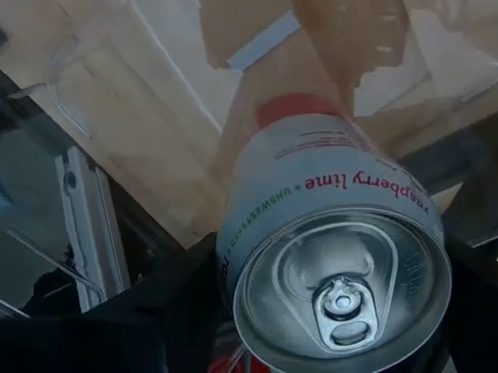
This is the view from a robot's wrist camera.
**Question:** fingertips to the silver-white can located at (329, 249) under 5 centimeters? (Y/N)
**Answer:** Y

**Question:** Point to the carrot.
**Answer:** not in this picture

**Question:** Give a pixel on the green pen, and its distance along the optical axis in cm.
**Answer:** green pen not found

